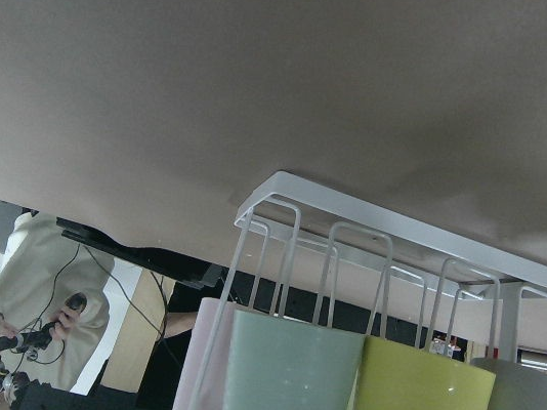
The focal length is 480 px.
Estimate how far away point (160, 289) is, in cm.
126.8
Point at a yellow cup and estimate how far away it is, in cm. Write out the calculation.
Location: (405, 378)
Endpoints: (359, 374), (493, 374)
Span in the image = 493 - 359 = 134 px
True span ≈ 7.1 cm
Depth = focal length × true span / span in the image = 480 × 7.1 / 134 = 25.4 cm
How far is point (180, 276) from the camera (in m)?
0.773
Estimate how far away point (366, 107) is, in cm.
19.0
